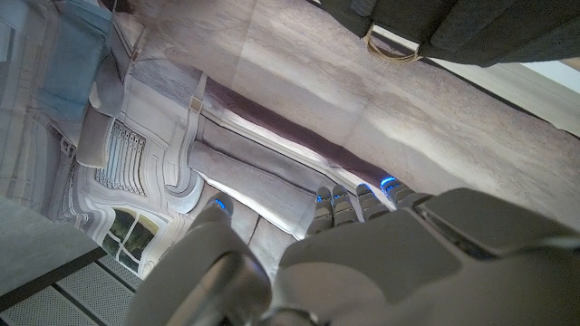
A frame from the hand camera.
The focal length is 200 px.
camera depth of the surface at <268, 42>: 34 centimeters
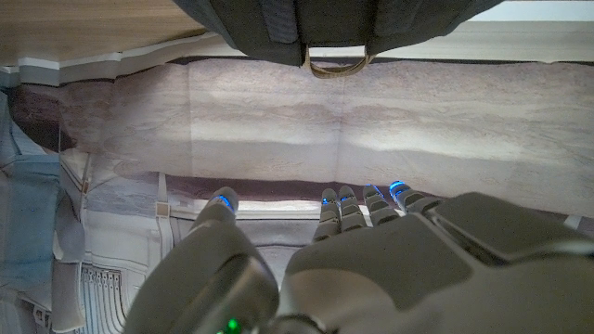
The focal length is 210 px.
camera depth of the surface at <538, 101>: 26 centimeters
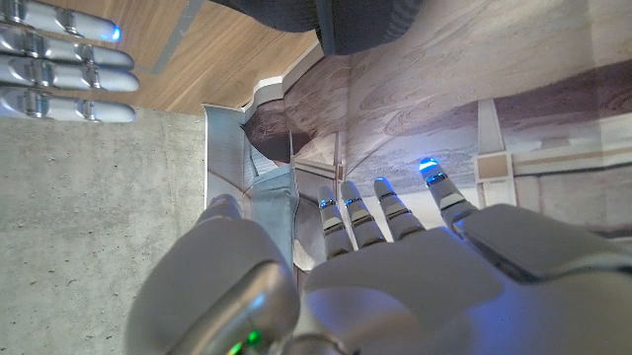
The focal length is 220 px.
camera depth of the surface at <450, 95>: 23 centimeters
